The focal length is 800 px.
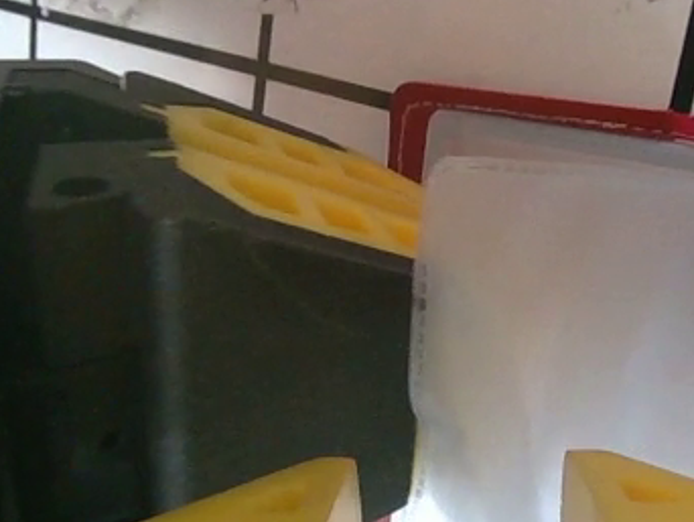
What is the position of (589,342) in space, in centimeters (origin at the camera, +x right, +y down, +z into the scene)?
(4.2, 1.4, 13.5)

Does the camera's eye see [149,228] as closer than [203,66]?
Yes

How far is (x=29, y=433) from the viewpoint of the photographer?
99 mm

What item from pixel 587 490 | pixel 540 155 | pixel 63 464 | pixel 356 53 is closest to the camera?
pixel 587 490

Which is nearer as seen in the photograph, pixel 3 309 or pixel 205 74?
pixel 3 309

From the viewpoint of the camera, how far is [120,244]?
9.3cm

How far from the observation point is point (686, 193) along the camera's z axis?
0.409 feet

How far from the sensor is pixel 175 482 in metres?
0.101

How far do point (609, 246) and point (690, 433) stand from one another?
0.110 feet

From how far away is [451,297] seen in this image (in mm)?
113

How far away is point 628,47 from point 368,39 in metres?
0.058

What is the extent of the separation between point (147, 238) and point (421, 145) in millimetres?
86

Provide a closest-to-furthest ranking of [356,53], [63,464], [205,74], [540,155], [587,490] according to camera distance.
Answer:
[587,490] < [63,464] < [540,155] < [356,53] < [205,74]

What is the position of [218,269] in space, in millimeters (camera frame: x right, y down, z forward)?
(-14, 1, 91)

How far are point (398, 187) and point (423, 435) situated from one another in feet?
0.144

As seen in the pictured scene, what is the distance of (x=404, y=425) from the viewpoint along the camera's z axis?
0.358ft

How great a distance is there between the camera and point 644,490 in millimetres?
79

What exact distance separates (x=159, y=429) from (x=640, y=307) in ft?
0.257

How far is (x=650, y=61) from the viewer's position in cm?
13.0

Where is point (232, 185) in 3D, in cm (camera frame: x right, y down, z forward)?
(-1.4, -1.0, 10.3)

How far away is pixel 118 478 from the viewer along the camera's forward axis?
0.343 ft

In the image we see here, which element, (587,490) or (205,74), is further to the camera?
(205,74)

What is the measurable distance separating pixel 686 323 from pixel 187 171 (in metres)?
0.082
